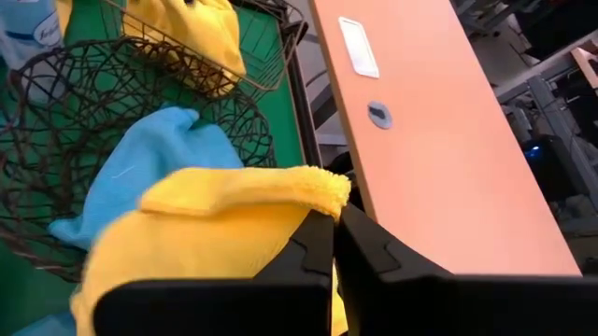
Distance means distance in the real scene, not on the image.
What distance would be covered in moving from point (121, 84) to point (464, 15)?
3.555 meters

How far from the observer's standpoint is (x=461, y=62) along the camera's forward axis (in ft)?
3.547

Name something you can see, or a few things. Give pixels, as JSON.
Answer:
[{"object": "wire basket", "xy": [220, 64]}]

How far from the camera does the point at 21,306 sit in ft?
1.043

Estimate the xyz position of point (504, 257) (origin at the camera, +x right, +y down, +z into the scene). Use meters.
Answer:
(0.508, 0.221, 0.742)

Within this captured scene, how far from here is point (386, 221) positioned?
60.1 centimetres

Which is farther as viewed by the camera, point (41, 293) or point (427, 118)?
point (427, 118)

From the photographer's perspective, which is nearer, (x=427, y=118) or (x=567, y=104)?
(x=427, y=118)

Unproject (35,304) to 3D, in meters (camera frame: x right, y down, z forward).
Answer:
(-0.282, 0.147, 0.324)

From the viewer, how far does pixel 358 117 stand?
68.8 centimetres

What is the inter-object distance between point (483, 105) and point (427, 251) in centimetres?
66.0

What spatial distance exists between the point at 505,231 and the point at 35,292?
0.947m

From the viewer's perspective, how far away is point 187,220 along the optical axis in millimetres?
117

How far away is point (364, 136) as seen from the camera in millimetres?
672

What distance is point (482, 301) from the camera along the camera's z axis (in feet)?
0.113

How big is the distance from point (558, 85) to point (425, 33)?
2323mm

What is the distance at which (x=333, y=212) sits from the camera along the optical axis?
92mm

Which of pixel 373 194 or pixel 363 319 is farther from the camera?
pixel 373 194
